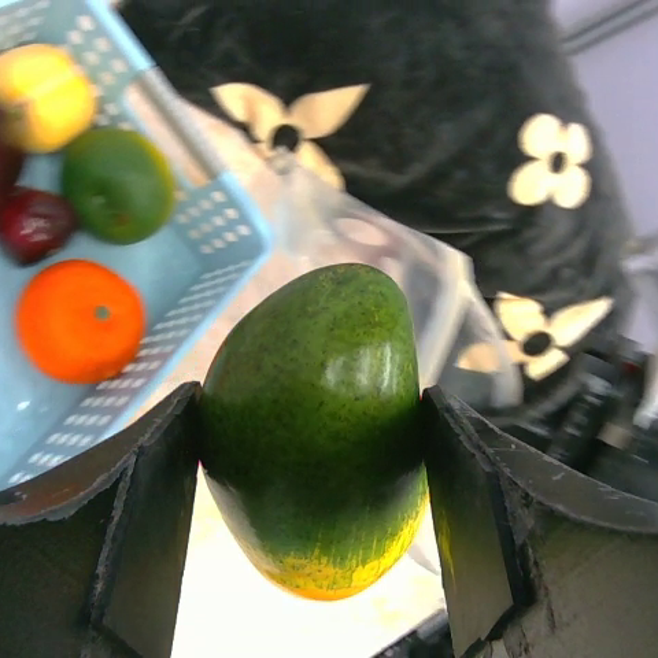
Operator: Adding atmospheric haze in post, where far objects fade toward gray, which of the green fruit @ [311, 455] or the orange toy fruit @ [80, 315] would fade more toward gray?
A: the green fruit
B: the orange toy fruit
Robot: B
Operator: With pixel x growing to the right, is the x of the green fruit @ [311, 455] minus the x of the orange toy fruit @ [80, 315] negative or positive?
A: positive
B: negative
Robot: A
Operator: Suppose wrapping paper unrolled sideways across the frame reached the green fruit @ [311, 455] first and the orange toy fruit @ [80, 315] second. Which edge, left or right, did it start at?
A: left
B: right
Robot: B
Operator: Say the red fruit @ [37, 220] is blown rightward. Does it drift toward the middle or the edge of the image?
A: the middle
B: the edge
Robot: A
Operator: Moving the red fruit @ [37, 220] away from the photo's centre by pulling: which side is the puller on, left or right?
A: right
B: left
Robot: B
